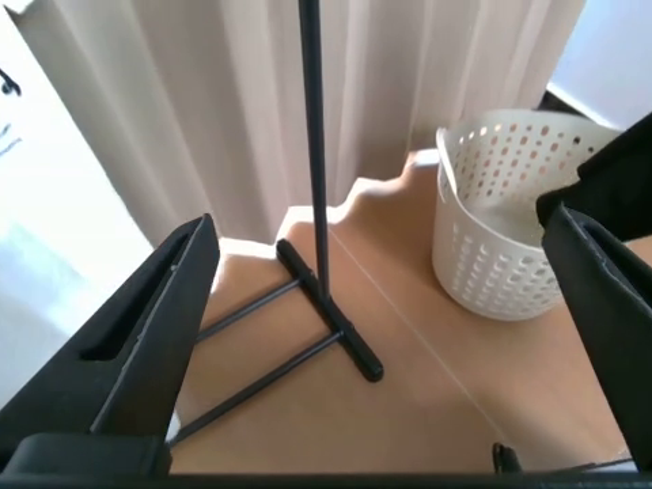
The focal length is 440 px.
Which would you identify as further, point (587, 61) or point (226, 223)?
point (587, 61)

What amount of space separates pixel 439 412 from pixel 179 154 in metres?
0.710

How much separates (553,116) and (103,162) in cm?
86.5

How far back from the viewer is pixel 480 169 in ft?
3.399

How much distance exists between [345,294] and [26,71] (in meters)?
0.739

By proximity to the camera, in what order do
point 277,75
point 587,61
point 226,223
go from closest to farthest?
point 277,75 < point 226,223 < point 587,61

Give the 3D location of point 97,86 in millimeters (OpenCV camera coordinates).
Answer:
(-300, -208, 597)

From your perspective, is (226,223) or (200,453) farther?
(226,223)

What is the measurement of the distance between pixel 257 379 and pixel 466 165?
2.164ft

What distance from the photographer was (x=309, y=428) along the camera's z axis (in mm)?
878

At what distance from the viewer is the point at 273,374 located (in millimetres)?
927

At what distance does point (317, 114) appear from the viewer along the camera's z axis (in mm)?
564

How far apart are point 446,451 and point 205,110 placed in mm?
771

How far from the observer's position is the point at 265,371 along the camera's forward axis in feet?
3.112

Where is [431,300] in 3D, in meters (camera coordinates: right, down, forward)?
(0.246, 0.131, 1.029)

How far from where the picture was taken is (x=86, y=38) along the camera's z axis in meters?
0.563

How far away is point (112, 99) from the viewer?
24.57 inches

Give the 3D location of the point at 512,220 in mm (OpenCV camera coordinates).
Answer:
(481, -62, 1122)

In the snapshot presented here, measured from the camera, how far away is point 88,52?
569 mm

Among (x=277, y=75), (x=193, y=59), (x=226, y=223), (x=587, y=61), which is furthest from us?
(x=587, y=61)

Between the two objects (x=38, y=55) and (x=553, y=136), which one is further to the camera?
(x=553, y=136)

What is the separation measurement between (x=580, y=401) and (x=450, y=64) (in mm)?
803

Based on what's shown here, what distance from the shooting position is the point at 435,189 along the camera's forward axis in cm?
123.4
